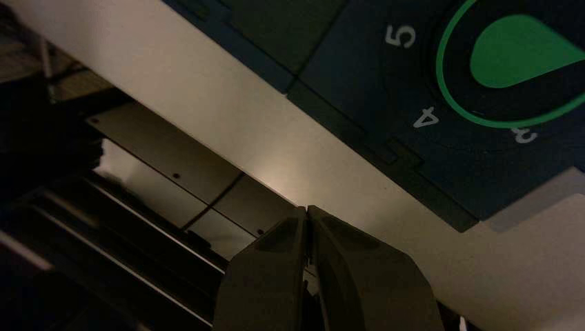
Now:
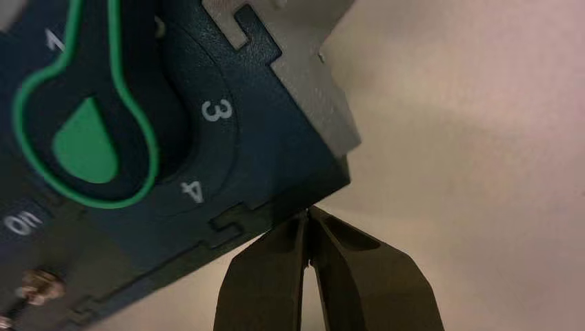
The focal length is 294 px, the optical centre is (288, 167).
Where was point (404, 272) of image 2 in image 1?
on the gripper
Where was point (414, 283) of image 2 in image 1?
on the gripper
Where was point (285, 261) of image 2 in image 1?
on the gripper
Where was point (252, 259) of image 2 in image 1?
on the gripper
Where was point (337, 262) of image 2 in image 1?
on the gripper
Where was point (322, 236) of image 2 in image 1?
on the gripper
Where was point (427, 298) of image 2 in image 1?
on the gripper
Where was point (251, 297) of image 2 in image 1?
on the gripper
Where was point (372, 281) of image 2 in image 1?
on the gripper
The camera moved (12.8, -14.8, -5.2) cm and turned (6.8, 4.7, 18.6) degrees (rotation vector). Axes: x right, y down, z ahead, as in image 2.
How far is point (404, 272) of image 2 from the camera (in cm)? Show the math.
In image 1: it moves with the camera, so can't triangulate
Depth ~ 7.4 cm
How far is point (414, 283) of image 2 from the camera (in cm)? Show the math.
In image 1: it moves with the camera, so can't triangulate
Depth ~ 7.1 cm
